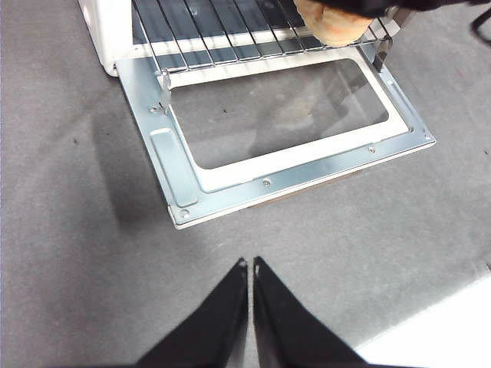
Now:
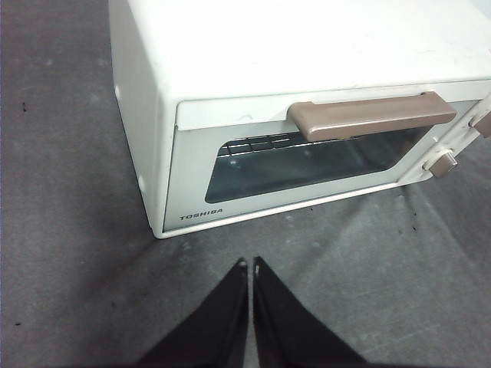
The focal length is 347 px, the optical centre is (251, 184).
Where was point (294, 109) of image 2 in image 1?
out of view
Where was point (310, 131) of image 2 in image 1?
out of view
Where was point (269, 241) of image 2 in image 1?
[233, 92]
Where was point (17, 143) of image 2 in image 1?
out of view
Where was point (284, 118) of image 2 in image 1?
out of view
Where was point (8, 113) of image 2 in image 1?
out of view
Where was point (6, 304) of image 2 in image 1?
out of view
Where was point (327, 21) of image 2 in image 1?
out of view
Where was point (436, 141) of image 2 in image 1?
out of view
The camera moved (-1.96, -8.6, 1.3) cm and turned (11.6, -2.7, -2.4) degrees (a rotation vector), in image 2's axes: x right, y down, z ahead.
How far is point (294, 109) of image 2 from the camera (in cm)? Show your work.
Same point in image 1: out of view, so can't triangulate
Depth by eye ≈ 22.4 cm
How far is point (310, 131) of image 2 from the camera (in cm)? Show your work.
Same point in image 1: out of view, so can't triangulate
Depth by eye ≈ 21.5 cm
